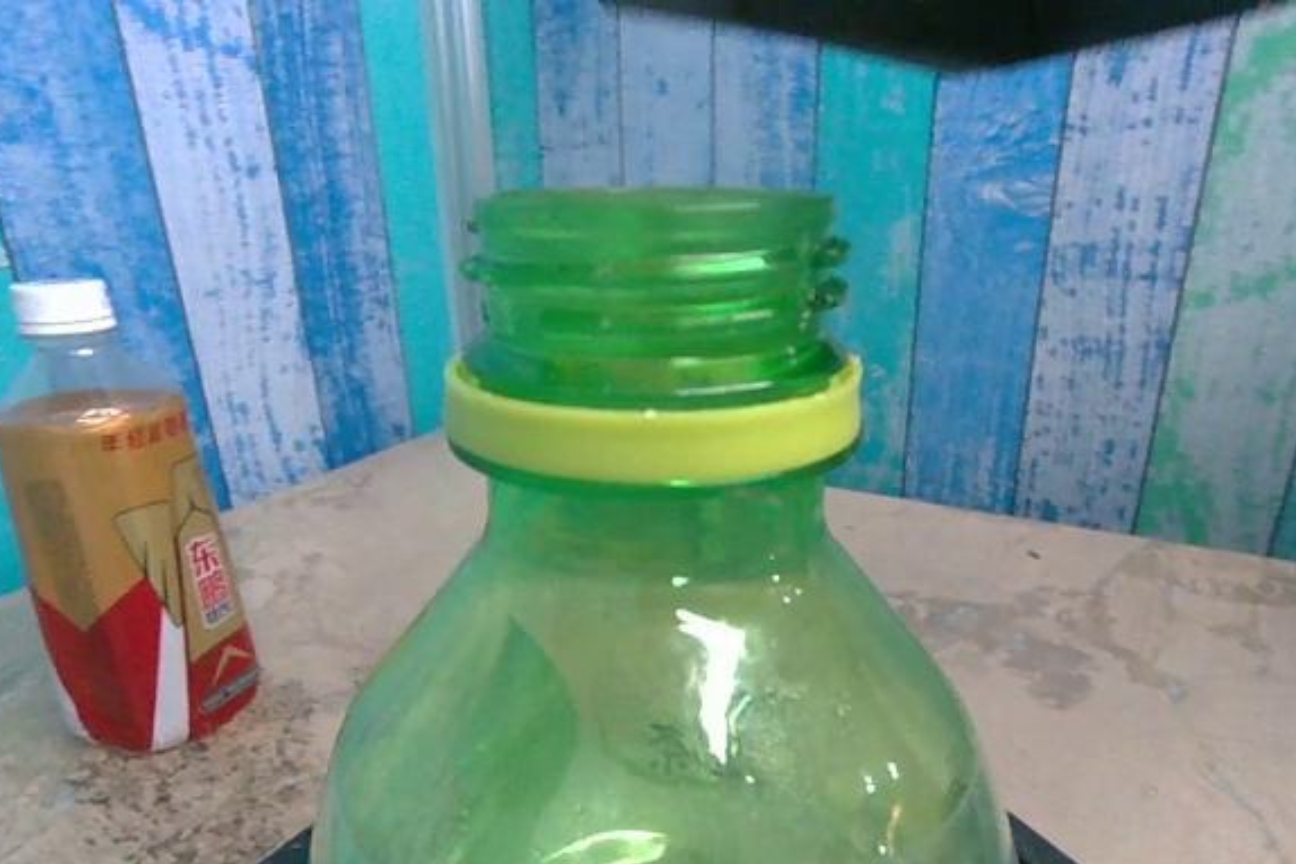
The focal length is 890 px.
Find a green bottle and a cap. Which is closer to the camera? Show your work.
Green bottle: at (660, 824), depth ≈ 5.6 cm
Cap: at (73, 305), depth ≈ 31.0 cm
Compare the depths: 5.6 < 31.0
Closer to the camera: green bottle
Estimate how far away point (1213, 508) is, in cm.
57.8
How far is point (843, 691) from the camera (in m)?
0.063
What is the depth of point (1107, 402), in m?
0.587
